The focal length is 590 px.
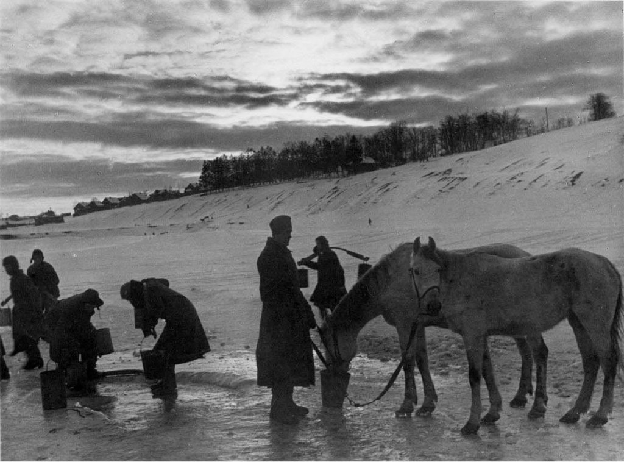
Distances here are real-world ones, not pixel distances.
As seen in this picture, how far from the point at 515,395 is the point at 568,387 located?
0.89 meters

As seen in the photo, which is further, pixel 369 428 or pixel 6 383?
pixel 6 383

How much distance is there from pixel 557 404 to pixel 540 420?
66cm

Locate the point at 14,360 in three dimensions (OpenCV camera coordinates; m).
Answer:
(-5.40, 2.35, 10.77)

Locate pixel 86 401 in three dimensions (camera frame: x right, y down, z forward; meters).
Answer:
(-3.00, 2.27, 7.91)

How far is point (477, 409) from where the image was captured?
5742 millimetres

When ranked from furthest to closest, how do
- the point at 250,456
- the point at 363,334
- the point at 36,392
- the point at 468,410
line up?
the point at 363,334 > the point at 36,392 > the point at 468,410 > the point at 250,456

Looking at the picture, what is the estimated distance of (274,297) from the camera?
6.42 m

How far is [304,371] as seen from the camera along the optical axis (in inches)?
251

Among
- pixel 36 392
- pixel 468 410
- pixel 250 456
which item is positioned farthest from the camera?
pixel 36 392

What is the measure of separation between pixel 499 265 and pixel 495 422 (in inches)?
62.4

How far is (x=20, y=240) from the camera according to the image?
5916 cm

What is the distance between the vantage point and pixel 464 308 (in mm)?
6070

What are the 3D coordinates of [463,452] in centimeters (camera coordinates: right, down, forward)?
(133, 194, 520)

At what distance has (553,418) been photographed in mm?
6004

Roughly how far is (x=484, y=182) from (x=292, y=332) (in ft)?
142

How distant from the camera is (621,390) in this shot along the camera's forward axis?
21.6 ft

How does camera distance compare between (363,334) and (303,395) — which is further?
(363,334)

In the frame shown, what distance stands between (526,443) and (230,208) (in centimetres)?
7519

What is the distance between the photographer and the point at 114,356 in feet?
34.8

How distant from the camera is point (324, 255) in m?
11.1

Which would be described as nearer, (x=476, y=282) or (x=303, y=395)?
(x=476, y=282)

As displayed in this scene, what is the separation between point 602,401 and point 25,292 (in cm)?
912
